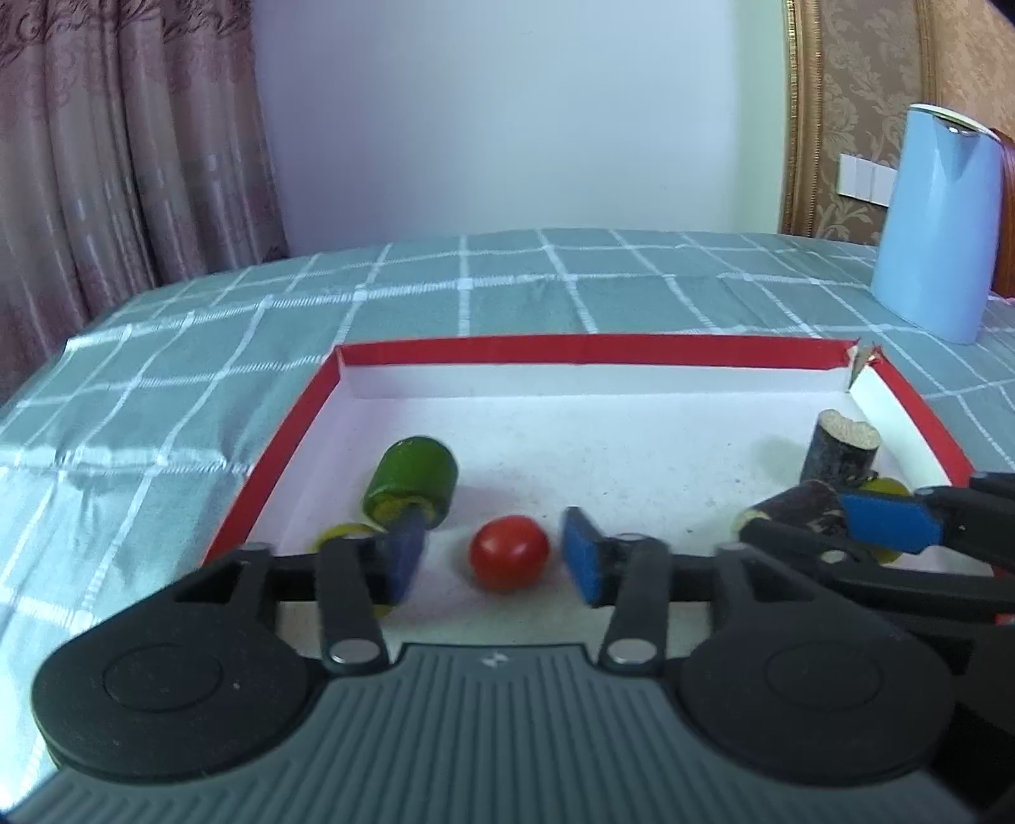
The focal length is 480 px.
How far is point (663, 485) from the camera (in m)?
0.20
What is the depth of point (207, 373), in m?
0.31
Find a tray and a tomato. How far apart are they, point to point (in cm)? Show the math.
Tray: at (590, 359), depth ~ 24.5 cm
Tomato: at (509, 552), depth ~ 15.0 cm
Difference in the image plane ~ 8.5 cm
Depth difference = 24.5 - 15.0 = 9.5 cm
Distance = sqrt(difference in the image plane**2 + depth difference**2) = sqrt(8.5**2 + 9.5**2) = 12.7 cm
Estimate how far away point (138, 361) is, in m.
0.33
